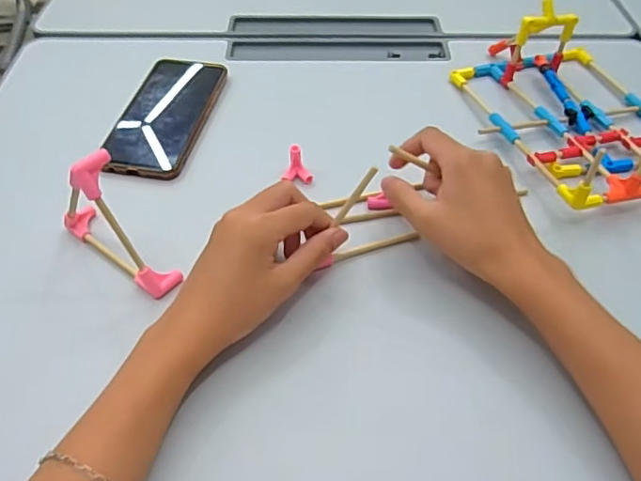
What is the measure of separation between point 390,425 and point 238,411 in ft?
0.32

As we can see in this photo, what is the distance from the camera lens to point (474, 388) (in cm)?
35.9

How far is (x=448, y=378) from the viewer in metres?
0.36

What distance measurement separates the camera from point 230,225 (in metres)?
0.36

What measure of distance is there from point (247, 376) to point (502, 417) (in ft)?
0.54

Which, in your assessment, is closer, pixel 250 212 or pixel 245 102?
pixel 250 212

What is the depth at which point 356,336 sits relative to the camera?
0.38m

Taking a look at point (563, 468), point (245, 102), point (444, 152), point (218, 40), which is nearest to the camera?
point (563, 468)

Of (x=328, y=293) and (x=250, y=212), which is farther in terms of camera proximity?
(x=328, y=293)

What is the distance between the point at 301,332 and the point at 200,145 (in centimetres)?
21.3

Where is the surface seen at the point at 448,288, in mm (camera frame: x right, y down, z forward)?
(92, 35, 396)

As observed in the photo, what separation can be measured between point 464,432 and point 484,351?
0.174ft

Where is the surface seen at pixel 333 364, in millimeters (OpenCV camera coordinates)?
(9, 84, 372)

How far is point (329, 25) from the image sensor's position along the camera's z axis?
663 millimetres

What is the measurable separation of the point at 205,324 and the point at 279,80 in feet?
1.06

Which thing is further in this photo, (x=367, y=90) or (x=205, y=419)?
(x=367, y=90)

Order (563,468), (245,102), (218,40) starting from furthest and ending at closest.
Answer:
(218,40)
(245,102)
(563,468)

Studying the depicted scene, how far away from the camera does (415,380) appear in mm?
367

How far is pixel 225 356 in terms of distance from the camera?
1.171 ft

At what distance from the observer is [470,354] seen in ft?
1.21

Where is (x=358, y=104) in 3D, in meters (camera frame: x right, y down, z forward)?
(0.038, -0.136, 0.556)

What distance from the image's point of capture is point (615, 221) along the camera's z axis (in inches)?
17.67

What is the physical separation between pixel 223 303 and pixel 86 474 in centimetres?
11.4
